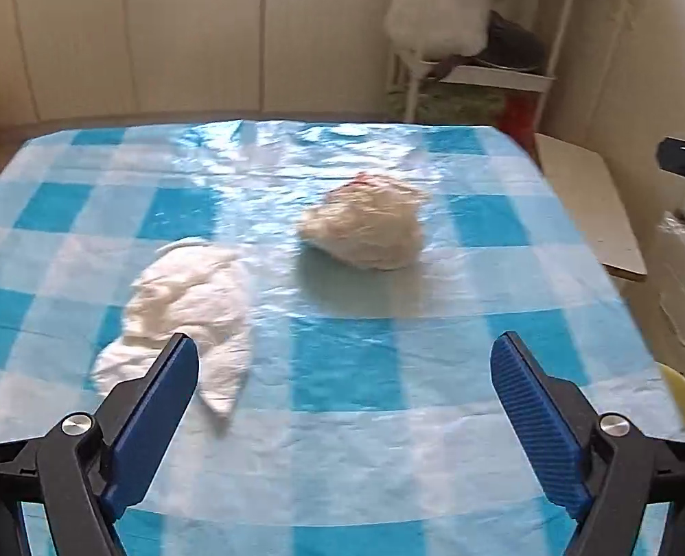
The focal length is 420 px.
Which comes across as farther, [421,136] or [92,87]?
[92,87]

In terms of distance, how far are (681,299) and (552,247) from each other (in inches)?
19.48

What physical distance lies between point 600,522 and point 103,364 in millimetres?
203

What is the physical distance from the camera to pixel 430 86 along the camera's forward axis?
0.839 m

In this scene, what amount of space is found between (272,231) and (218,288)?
0.064m

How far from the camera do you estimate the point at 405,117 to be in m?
0.889

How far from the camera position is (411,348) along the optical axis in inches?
8.85

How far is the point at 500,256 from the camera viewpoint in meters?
0.275

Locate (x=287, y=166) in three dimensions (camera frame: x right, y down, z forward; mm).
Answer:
(-43, -86, 321)

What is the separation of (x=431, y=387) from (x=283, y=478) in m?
0.086

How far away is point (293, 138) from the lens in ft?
1.136

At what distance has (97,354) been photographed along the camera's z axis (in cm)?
19.9

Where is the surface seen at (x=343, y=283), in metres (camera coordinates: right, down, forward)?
(0.001, 0.003, 0.251)

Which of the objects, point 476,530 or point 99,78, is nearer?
point 476,530

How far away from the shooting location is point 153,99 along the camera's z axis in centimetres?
103.0

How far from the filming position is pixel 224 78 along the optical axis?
100.8cm

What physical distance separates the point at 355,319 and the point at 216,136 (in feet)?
0.715

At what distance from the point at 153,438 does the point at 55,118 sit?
135.3 centimetres

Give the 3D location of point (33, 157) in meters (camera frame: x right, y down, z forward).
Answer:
(-0.289, -0.102, 0.305)

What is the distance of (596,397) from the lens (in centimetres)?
20.3

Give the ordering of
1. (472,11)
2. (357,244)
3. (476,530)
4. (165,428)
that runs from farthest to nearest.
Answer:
(472,11) > (357,244) > (476,530) > (165,428)

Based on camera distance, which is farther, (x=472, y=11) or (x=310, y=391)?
(x=472, y=11)

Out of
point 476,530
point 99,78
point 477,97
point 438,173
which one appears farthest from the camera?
point 99,78
